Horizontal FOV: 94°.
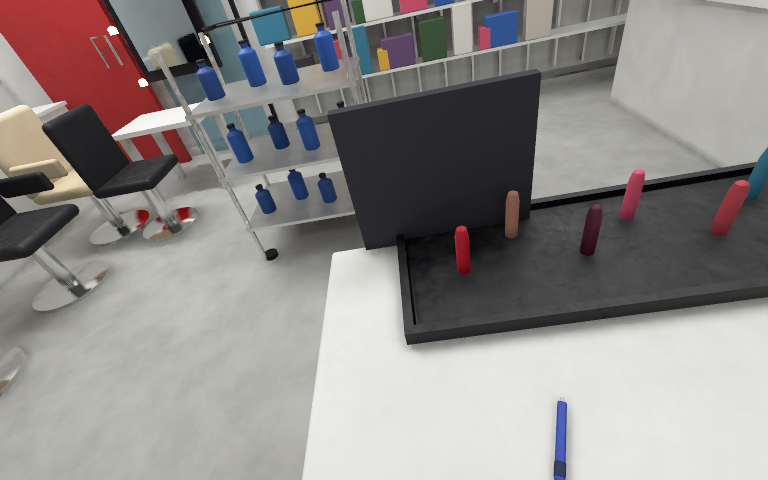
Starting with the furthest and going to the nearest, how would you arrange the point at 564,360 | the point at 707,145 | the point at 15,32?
the point at 15,32, the point at 707,145, the point at 564,360

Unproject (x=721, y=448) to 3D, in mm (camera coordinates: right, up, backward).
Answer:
(473, -292, -500)

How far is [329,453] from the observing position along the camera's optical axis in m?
0.592

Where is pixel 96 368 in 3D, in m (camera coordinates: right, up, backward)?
(-1.519, -0.679, -1.885)

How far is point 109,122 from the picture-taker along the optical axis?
3.731 meters

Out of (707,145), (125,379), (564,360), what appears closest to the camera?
(564,360)

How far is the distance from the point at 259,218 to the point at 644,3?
3.154 meters

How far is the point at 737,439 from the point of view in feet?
1.655

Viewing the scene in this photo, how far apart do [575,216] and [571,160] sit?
6.415ft

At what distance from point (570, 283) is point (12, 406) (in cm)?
259.8

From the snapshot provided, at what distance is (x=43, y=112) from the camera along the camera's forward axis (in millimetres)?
3202

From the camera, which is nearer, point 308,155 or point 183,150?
point 308,155

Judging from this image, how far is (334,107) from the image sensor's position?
3.731 m

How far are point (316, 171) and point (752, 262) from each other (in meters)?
2.930

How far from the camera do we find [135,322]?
2.108 metres

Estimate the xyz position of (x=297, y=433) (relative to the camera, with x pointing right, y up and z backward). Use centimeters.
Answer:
(-34.4, -76.9, -141.9)

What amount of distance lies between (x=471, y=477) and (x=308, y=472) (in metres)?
0.257

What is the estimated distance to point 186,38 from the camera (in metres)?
3.228

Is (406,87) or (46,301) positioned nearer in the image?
(46,301)

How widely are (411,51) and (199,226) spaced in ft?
7.671

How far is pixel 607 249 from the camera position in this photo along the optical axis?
2.622 ft

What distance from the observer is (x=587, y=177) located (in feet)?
7.814
